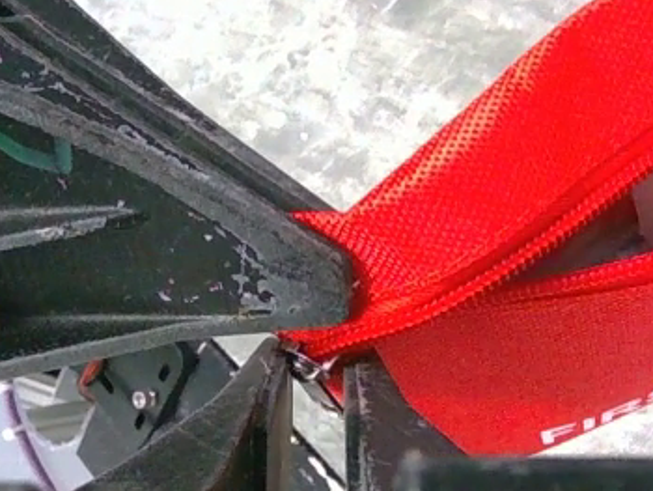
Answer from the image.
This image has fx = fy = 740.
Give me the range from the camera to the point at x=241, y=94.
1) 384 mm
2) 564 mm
1) 384 mm
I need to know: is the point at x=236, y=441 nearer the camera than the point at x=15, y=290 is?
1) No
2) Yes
2) Yes
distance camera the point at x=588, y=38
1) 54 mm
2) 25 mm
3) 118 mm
3) 118 mm
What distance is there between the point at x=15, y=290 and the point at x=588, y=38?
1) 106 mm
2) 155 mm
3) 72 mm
1) 106 mm
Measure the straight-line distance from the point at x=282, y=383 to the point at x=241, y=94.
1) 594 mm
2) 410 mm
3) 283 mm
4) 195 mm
3) 283 mm
